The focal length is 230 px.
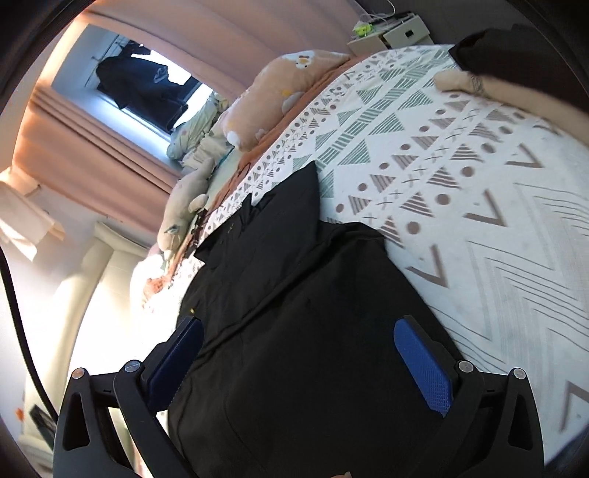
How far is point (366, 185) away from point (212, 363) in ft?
1.314

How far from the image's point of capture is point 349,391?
171 millimetres

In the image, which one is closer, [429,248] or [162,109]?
[429,248]

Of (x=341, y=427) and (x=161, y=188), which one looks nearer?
(x=341, y=427)

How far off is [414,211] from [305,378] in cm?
21.3

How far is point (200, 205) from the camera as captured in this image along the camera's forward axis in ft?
3.772

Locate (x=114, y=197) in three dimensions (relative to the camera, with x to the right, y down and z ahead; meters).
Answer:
(-1.408, -0.421, 1.302)

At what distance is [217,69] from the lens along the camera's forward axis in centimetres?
102.0

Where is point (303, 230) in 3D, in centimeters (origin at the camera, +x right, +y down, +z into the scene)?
(1.0, -3.0, 32.0)

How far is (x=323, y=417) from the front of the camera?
0.568 feet

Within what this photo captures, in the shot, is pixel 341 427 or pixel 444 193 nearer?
pixel 341 427

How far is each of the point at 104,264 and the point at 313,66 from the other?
181.2 centimetres

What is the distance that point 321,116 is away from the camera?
0.540m

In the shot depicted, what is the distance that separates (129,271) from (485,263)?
185.1 cm

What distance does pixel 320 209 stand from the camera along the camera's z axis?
33.9 cm

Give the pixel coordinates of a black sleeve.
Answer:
(529, 64)

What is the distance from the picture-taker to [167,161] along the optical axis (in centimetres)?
139.1

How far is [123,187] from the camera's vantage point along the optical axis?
129.3cm
